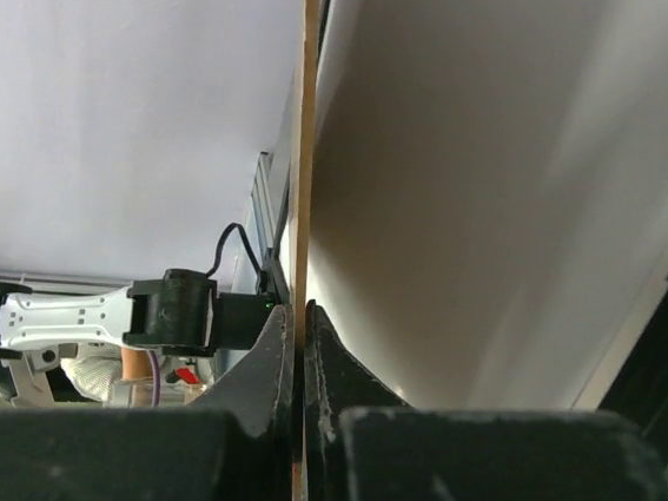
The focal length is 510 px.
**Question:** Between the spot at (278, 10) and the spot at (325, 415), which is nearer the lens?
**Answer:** spot at (325, 415)

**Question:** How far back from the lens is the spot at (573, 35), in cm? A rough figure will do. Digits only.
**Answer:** 18

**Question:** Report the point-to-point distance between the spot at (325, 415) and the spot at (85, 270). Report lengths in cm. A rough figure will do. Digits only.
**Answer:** 89

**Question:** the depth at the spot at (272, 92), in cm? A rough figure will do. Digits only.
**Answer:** 72

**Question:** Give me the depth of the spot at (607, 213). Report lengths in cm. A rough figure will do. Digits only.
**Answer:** 16

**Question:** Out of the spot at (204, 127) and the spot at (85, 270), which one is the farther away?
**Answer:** spot at (85, 270)

